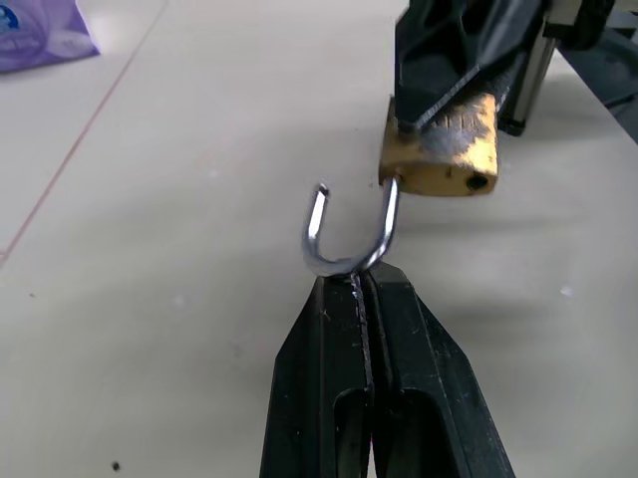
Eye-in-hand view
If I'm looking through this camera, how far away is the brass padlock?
It's about 8.1 centimetres away.
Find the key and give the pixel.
This image doesn't seem to have a key in it.
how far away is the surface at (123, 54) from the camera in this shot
The depth is 36.1 centimetres.
